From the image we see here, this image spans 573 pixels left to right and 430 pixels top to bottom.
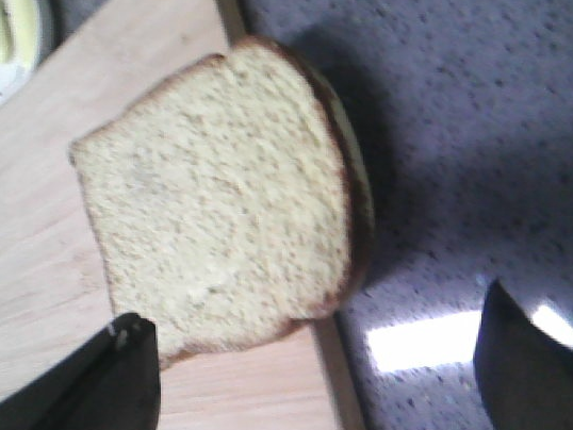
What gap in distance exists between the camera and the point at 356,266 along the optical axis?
0.175 meters

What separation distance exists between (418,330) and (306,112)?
0.090 m

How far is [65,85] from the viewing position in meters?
0.295

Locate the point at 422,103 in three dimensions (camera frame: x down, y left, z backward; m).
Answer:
(-0.040, -0.049, -0.188)

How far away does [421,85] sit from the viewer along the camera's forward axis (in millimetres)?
188

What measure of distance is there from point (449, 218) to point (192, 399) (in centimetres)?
14.7

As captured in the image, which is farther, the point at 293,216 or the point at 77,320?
the point at 77,320

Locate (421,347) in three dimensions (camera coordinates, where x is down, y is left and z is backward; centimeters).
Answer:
(4.9, -5.0, -19.3)

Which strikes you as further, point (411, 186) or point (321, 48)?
point (321, 48)

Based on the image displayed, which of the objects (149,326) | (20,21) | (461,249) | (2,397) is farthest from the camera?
(2,397)

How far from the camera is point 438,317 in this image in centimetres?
18.9

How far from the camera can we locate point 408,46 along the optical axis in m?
0.190

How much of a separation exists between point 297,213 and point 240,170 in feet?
0.099

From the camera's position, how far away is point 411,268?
0.194 meters

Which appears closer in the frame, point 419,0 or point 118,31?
point 419,0

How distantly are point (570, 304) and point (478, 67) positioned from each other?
0.269 ft

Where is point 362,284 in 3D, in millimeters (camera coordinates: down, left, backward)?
(28, -30, -207)

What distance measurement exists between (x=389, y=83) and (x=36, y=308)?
255mm

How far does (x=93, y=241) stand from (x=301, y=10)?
6.52 inches

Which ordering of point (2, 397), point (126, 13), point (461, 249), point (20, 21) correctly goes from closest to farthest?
point (461, 249), point (126, 13), point (20, 21), point (2, 397)

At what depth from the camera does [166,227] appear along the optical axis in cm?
22.4

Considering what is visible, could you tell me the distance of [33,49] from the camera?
1.049 feet

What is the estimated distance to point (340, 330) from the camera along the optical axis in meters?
0.215
